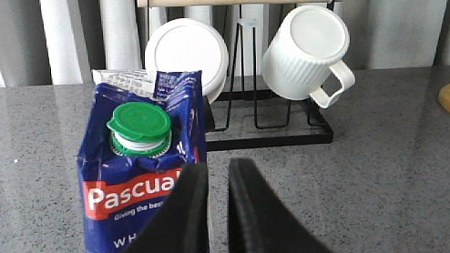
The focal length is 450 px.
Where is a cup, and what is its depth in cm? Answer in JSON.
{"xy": [306, 50], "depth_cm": 48.2}
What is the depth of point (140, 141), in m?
0.222
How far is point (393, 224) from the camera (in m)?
0.437
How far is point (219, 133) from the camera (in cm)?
57.5
